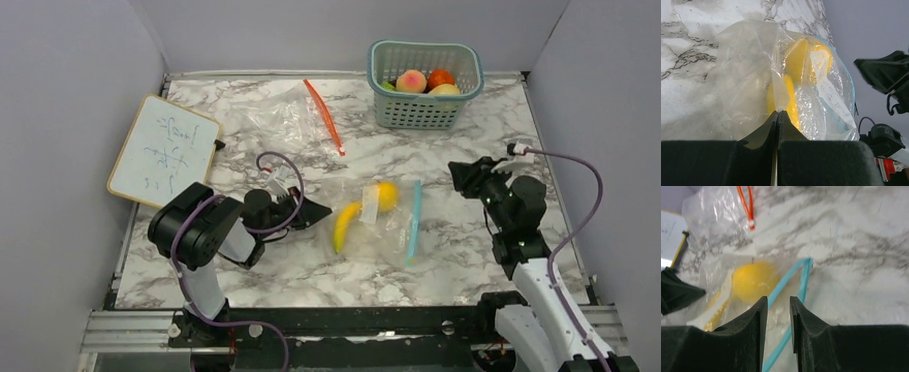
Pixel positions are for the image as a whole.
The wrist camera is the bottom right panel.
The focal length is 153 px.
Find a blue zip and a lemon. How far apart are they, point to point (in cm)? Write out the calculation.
Blue zip: at (803, 280), depth ~ 26.8 cm
Lemon: at (754, 281), depth ~ 24.8 cm
Offset across the image ~ 8.3 cm
Depth offset = 26.8 - 24.8 = 2.0 cm
Total distance = sqrt(offset across the image**2 + depth offset**2) = sqrt(8.3**2 + 2.0**2) = 8.5 cm
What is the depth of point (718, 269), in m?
0.430
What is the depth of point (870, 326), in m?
0.034
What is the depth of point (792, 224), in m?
0.332
